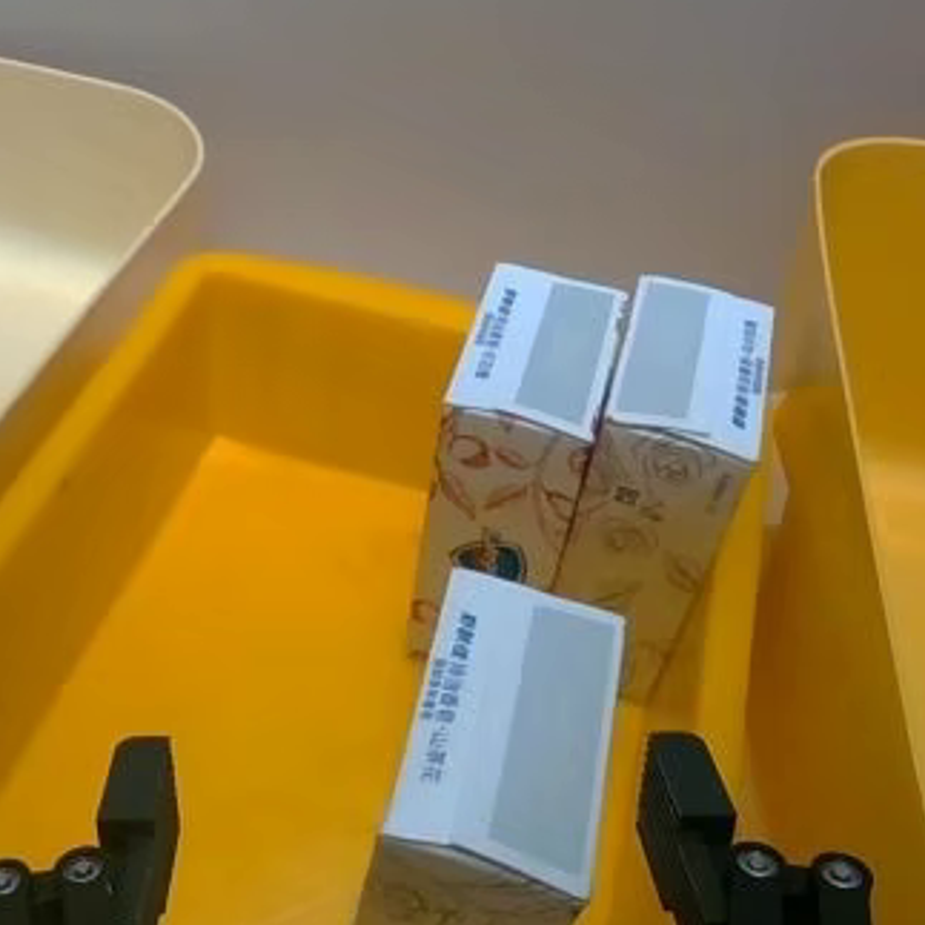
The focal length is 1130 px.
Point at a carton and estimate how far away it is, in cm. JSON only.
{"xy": [671, 468], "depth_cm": 25.7}
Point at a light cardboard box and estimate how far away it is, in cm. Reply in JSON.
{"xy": [482, 869], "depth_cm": 18.1}
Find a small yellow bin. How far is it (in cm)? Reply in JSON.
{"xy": [187, 574], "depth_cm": 34.8}
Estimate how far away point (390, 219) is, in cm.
42.4
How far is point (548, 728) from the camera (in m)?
0.197
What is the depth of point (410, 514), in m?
0.367
